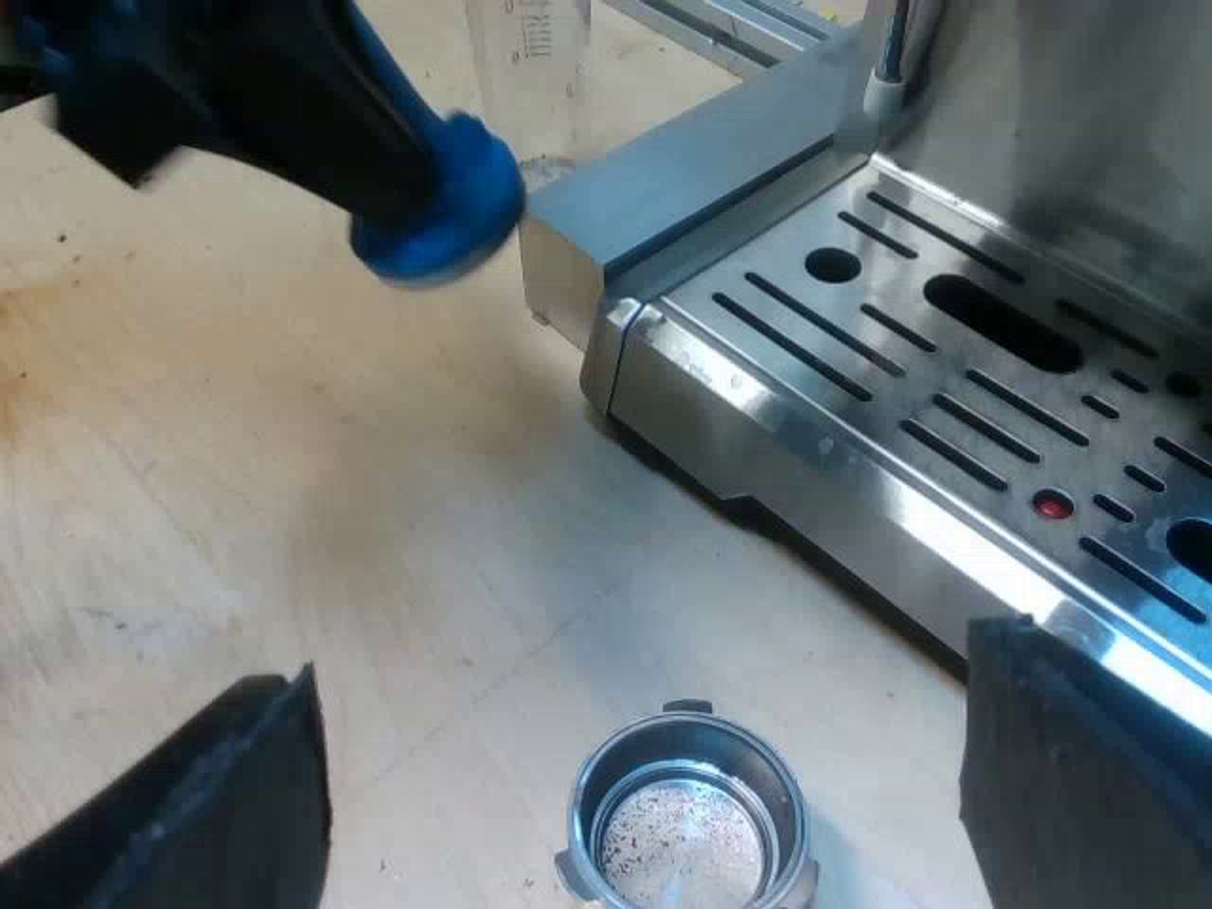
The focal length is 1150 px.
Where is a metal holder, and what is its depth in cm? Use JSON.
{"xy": [589, 819], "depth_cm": 30.0}
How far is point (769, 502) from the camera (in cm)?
36.4
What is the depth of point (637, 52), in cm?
59.6
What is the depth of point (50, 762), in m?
0.341
